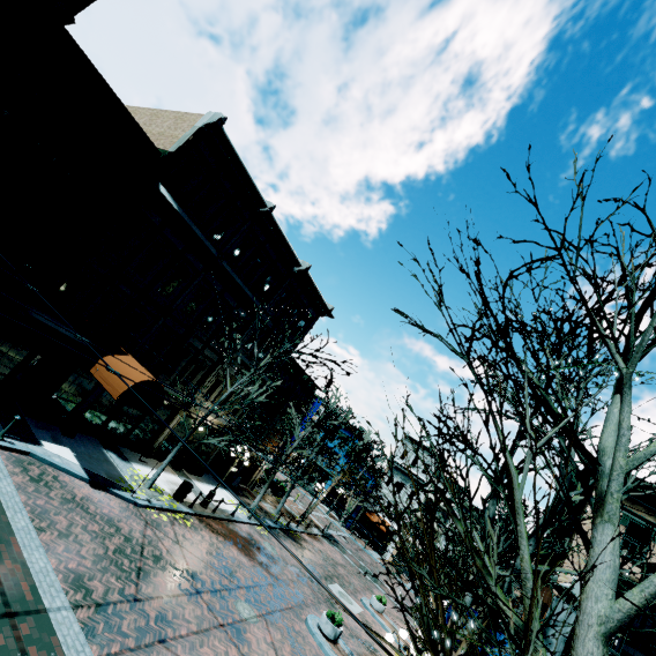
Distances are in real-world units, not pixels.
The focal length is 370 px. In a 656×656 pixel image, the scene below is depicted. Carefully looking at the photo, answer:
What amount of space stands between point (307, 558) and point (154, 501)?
13.1 m

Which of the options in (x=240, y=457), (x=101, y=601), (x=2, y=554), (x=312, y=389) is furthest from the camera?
(x=312, y=389)

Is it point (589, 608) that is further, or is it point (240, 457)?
point (240, 457)

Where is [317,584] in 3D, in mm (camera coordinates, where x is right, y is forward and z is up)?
(-698, 21417, -14303)

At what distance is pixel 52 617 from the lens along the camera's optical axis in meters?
7.94

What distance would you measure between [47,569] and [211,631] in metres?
5.13

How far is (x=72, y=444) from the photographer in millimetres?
15368

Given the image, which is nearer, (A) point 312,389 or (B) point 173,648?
(B) point 173,648

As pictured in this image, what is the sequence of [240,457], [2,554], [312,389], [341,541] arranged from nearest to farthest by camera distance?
[2,554] < [240,457] < [312,389] < [341,541]

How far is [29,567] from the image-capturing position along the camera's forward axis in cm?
862

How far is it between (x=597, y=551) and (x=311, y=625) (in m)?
16.9

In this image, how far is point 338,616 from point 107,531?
34.5 feet

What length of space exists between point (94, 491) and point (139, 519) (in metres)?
1.96

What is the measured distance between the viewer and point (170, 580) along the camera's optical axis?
39.6ft

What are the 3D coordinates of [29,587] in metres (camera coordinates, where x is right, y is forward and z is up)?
(-6.58, 8.17, -5.65)

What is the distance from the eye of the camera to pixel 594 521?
124 inches

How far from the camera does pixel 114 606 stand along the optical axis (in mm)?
9444

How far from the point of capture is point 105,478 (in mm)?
14728

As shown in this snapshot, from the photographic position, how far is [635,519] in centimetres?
1914

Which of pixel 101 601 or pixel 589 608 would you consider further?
pixel 101 601

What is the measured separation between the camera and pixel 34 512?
34.0 ft

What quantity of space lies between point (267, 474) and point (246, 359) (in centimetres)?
1532

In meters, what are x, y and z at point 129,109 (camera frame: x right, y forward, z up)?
(-10.95, 19.40, 12.10)
